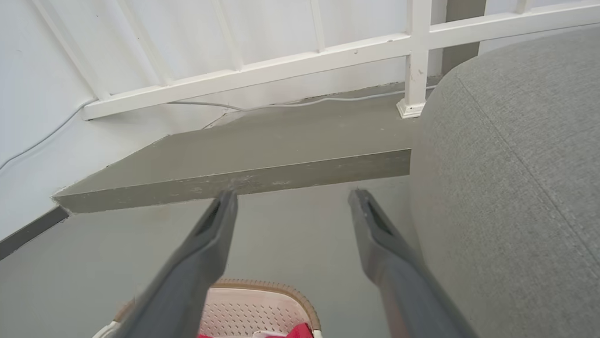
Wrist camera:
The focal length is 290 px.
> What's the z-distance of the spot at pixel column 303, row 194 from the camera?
~66.9 centimetres
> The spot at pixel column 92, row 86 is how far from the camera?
~71.0 centimetres
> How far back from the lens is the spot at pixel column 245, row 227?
~62.6 centimetres
